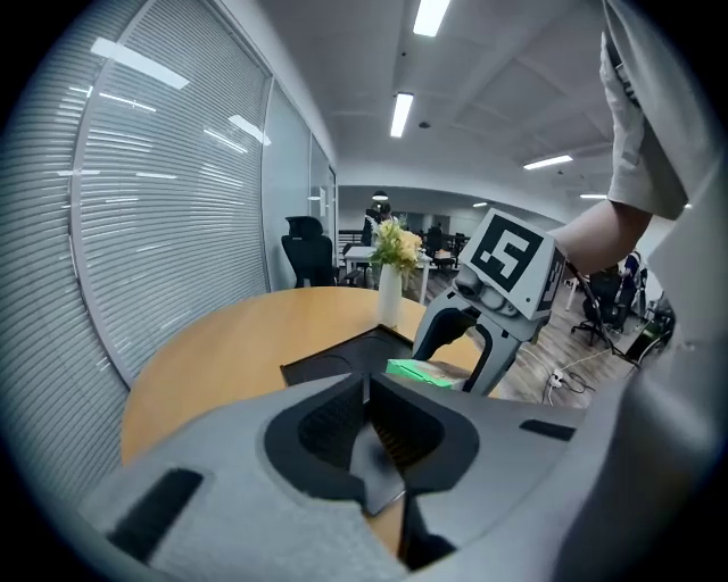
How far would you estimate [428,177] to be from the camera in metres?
3.632

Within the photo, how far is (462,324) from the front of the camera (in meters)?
0.211

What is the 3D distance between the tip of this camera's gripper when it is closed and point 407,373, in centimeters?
6.9

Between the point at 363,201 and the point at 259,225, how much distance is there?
4146 millimetres

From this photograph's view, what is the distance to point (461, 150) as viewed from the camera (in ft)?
10.453

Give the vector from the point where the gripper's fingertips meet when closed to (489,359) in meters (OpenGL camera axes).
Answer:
(0.114, -0.014, -0.028)

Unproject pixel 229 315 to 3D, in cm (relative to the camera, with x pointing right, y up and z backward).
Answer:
(-55.5, -10.2, -60.1)

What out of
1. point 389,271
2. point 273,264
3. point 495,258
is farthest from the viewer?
point 273,264

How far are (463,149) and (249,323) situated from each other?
5304mm

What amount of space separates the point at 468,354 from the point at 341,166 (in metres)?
4.532

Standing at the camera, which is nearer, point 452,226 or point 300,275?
point 300,275

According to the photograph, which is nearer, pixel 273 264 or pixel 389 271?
pixel 389 271

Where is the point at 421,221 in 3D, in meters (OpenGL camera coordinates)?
(1.711, 2.074, -4.747)

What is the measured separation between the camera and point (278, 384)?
318 mm

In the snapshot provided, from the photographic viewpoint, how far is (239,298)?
94.2cm

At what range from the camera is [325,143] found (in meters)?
2.391

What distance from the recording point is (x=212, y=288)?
28.18 inches

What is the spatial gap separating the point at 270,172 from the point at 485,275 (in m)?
1.578

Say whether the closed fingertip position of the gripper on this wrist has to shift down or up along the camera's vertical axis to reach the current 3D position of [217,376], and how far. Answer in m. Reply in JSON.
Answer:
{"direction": "down", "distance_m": 0.148}

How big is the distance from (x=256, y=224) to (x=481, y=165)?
5198 mm

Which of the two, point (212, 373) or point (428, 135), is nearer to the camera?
point (212, 373)

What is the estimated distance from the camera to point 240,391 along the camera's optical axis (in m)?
0.281

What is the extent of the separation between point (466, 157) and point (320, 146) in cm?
361.0

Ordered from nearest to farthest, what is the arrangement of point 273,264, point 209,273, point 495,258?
point 495,258 < point 209,273 < point 273,264

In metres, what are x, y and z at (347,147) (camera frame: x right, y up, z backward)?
(-0.379, 3.377, -3.330)

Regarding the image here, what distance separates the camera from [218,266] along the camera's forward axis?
0.759 metres

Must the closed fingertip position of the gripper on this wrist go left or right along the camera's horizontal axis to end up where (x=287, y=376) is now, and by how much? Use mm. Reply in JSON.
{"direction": "left", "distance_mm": 136}
